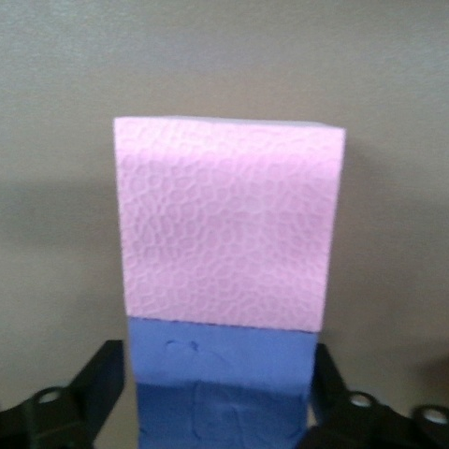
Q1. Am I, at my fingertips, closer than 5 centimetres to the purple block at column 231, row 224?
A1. No

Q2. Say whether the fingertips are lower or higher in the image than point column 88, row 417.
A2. Higher

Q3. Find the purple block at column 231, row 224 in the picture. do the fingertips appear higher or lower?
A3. Lower

